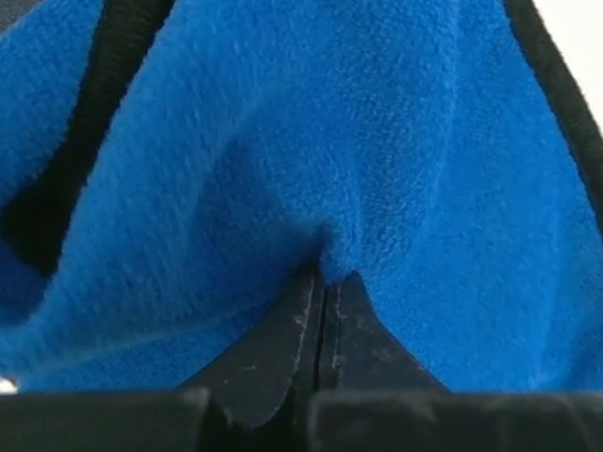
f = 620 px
### Could you estimate how far pixel column 361, row 218 is from the camera?
I'd say 0.132 m.

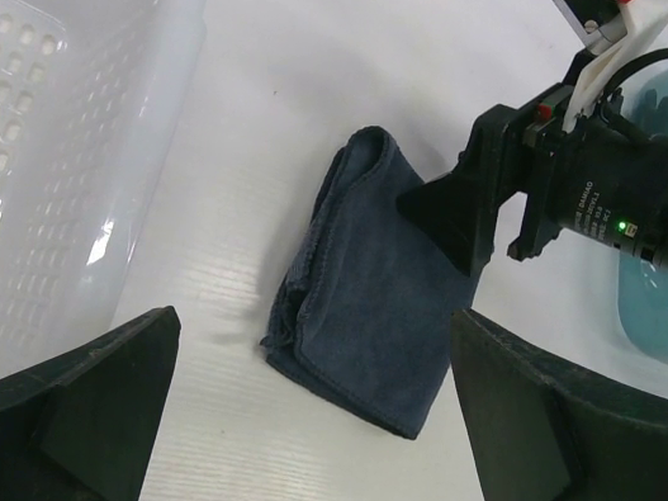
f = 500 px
### Could you estimate how far pixel column 260, row 298 is from the camera?
I'd say 0.296 m.

